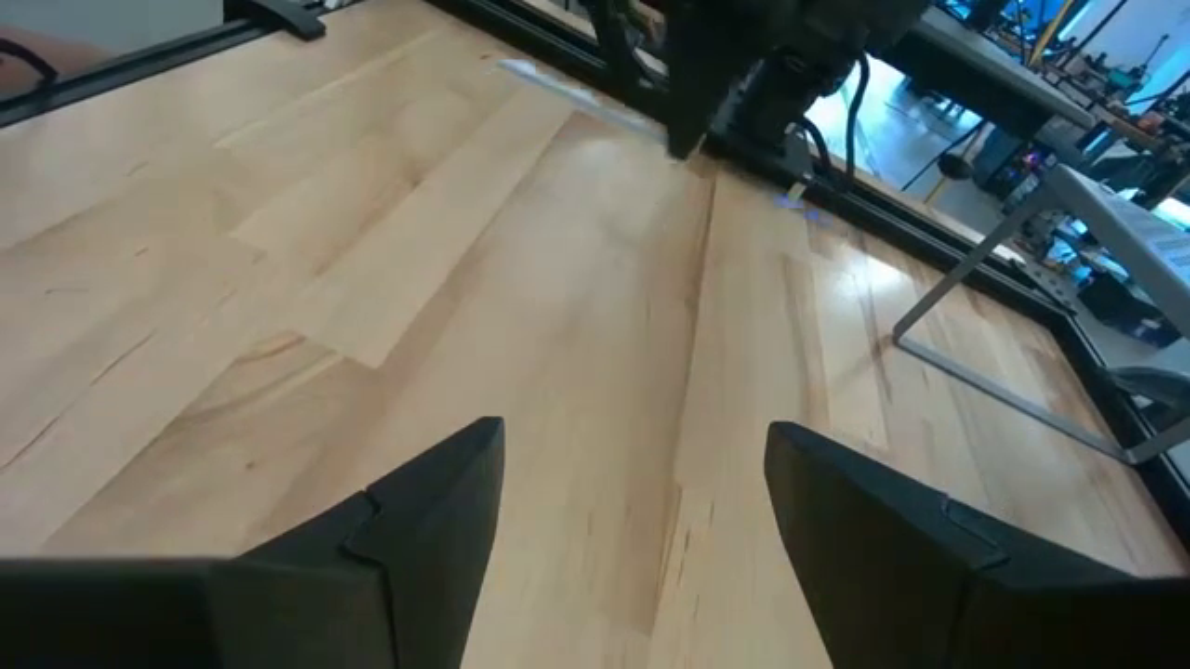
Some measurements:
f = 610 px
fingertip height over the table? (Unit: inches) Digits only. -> 5.1
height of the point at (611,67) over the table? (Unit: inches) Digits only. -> 0.8
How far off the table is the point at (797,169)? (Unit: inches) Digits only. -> 0.8
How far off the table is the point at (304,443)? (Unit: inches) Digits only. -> 0.0
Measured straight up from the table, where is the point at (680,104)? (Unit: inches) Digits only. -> 4.1
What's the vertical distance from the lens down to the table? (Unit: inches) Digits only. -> 8.2
